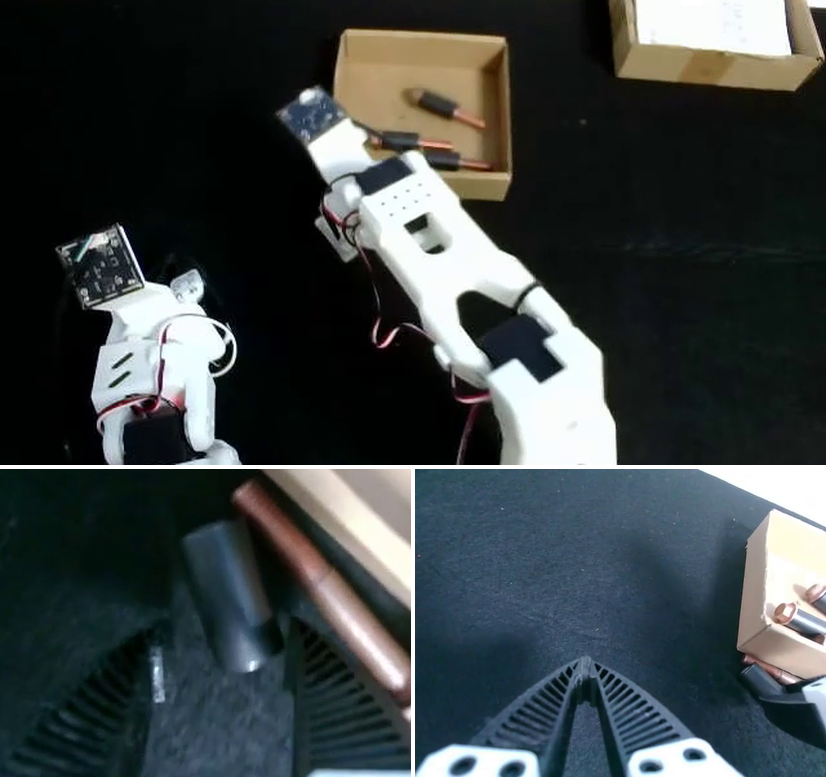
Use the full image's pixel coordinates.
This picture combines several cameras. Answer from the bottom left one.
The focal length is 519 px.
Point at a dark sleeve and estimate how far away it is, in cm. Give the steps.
Position in the image: (230, 596)
Edges: (208, 523), (254, 670)
Span in pixels = sqrt((254 - 208)^2 + (670 - 523)^2) = 154 px
True span: about 3.6 cm
Distance = focal length * true span / span in pixels = 519 * 3.6 / 154 = 12.1 cm
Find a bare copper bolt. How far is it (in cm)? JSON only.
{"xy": [339, 610], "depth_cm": 13.0}
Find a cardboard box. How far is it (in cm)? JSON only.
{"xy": [356, 523], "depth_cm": 10.5}
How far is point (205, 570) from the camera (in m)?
0.121
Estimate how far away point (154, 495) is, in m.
0.134
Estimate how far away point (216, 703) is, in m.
0.141
